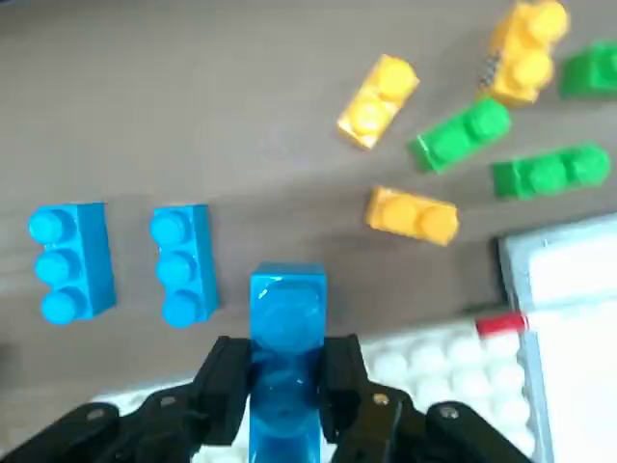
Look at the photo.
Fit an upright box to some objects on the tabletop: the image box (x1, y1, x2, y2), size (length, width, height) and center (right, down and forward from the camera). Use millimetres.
yellow toy brick: [337, 55, 419, 149], [60, 33, 56], [50, -96, 289] mm
green toy brick: [407, 98, 511, 173], [63, 31, 55], [113, -73, 291] mm
green toy brick: [492, 145, 610, 199], [61, 30, 55], [186, -47, 292] mm
yellow toy brick: [366, 186, 459, 246], [64, 32, 55], [79, -14, 299] mm

